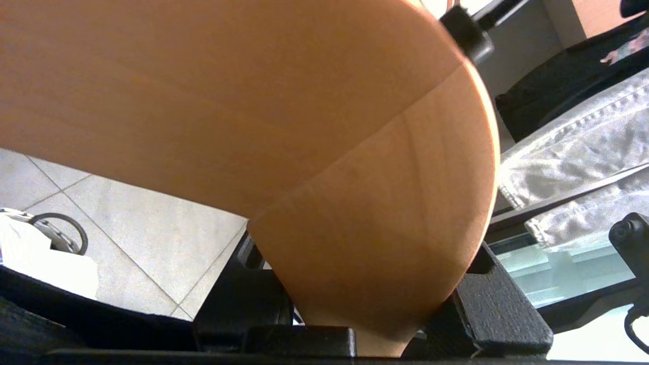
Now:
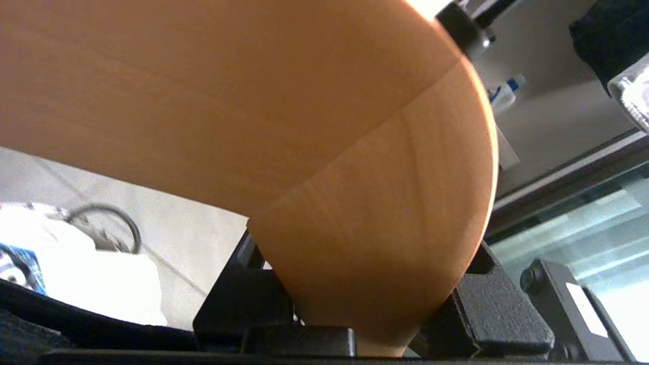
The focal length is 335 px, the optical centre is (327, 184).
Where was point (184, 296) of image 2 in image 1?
[137, 284]
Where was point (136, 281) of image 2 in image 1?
[79, 278]
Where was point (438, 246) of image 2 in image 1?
on the gripper
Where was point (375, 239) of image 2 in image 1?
moved
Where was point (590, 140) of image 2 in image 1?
hidden
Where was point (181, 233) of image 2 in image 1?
[144, 228]
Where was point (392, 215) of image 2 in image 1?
moved
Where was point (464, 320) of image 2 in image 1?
on the gripper
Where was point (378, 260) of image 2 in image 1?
moved
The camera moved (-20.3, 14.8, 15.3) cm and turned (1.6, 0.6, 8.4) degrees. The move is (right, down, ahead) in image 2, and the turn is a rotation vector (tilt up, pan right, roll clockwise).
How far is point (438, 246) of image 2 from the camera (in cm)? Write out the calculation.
Match in image 1: it moves with the camera, so can't triangulate
Depth by eye ≈ 7.4 cm
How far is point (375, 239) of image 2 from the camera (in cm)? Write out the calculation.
Match in image 1: it moved, so can't triangulate
Depth by eye ≈ 7.6 cm
